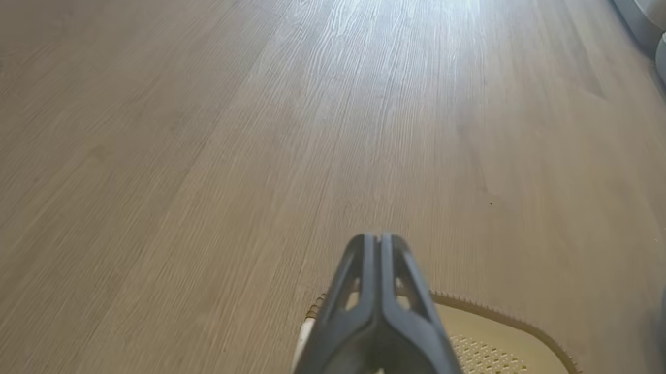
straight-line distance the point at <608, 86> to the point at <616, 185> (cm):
51
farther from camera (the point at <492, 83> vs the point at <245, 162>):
point at <492, 83>
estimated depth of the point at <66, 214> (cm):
60
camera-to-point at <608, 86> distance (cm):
136
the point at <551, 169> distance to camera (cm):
97
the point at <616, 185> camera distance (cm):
101
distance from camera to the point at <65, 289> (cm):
54
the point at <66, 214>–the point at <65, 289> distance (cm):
10
